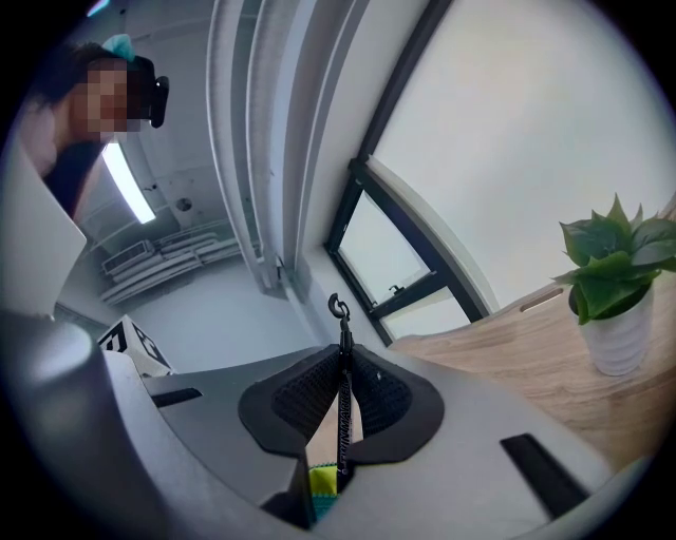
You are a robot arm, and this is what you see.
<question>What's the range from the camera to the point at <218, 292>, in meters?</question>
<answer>~1.986 m</answer>
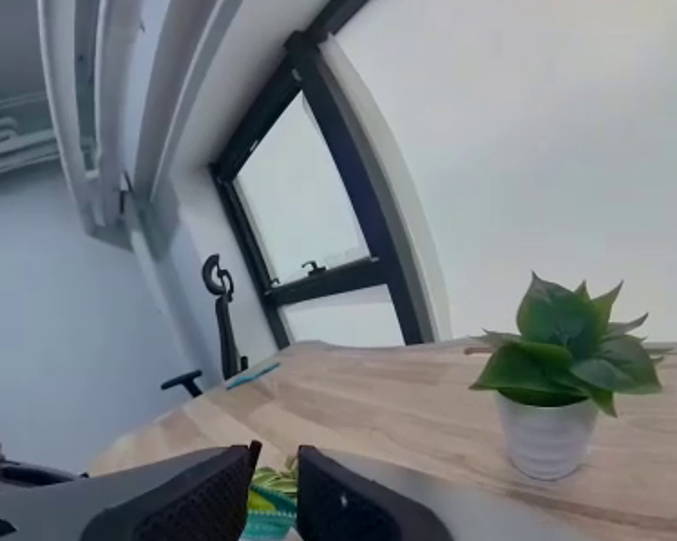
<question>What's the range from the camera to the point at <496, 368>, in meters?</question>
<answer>~0.191 m</answer>
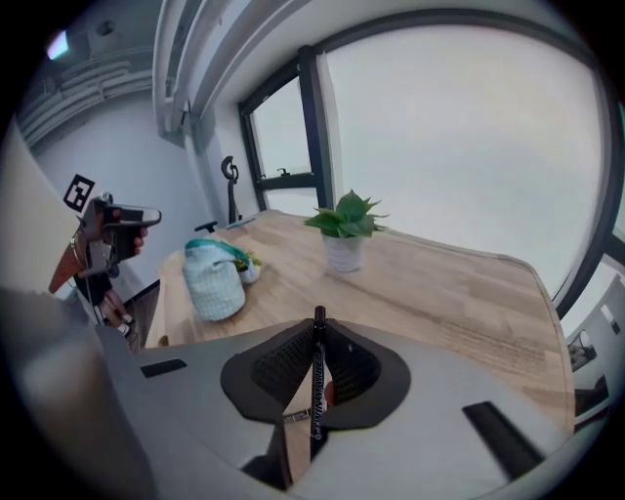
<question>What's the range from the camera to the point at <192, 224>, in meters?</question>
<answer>~1.658 m</answer>
